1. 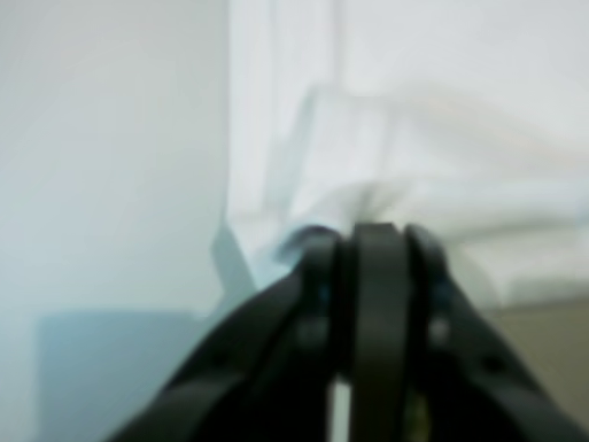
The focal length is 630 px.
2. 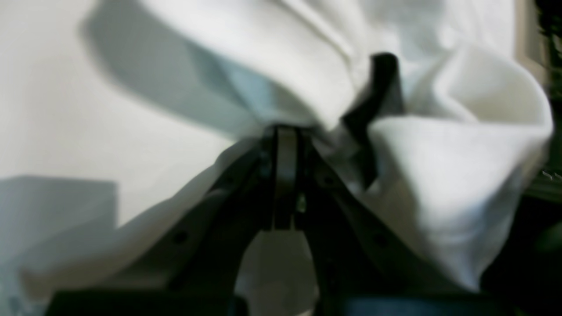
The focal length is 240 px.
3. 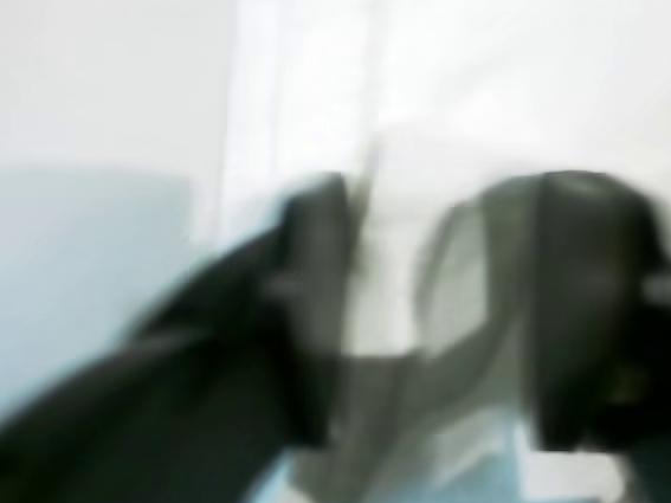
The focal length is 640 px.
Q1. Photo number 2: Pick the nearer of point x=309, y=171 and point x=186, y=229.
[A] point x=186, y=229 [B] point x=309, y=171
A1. [A] point x=186, y=229

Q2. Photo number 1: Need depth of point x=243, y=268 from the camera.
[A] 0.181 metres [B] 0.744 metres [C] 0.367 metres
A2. [A] 0.181 metres

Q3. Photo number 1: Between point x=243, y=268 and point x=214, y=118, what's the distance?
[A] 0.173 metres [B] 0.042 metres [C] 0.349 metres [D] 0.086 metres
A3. [B] 0.042 metres

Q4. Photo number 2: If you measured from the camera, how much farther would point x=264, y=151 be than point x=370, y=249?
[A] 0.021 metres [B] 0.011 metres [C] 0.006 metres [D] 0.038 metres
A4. [D] 0.038 metres

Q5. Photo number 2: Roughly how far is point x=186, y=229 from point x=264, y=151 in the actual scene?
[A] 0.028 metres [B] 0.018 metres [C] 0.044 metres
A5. [C] 0.044 metres

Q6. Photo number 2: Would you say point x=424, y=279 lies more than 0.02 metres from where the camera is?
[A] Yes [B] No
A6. [A] Yes

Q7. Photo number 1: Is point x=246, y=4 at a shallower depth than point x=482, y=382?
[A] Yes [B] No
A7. [B] No

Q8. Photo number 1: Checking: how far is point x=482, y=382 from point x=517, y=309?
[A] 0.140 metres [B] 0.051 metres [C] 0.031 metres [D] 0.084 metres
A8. [D] 0.084 metres

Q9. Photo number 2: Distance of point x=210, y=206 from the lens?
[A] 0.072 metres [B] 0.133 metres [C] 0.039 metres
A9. [A] 0.072 metres

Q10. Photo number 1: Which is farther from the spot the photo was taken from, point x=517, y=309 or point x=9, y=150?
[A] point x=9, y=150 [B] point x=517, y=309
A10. [A] point x=9, y=150

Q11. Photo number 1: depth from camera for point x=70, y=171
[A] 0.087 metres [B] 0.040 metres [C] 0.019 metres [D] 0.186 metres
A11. [D] 0.186 metres

